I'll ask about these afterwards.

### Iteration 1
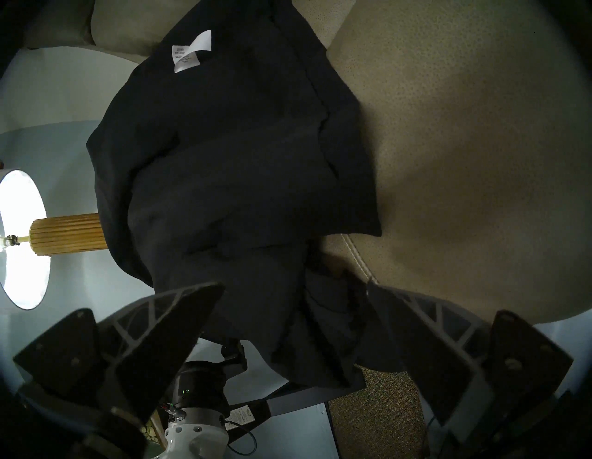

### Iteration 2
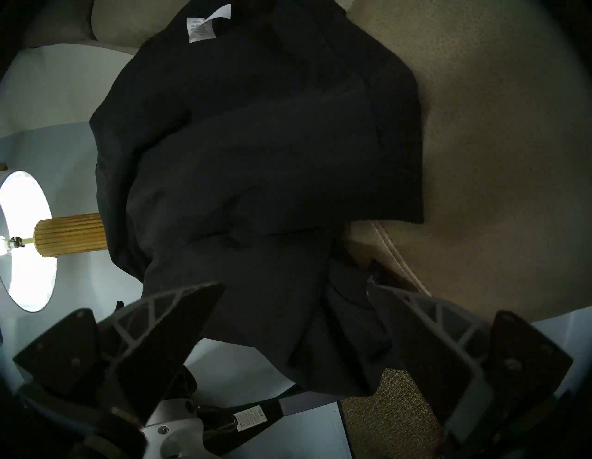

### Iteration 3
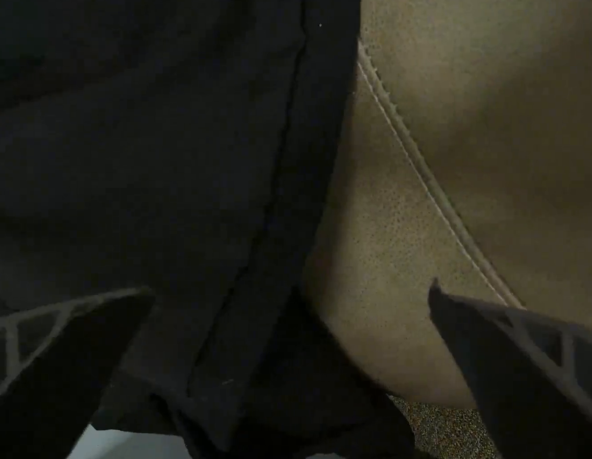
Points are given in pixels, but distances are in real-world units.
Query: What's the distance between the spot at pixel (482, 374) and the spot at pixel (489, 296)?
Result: 0.064 m
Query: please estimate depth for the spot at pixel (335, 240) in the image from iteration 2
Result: 0.172 m
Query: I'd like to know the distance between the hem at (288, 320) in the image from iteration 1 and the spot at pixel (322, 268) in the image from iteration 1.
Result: 0.052 m
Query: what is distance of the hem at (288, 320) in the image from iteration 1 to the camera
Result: 0.179 m
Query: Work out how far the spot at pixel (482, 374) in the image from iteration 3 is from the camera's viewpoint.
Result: 0.094 m
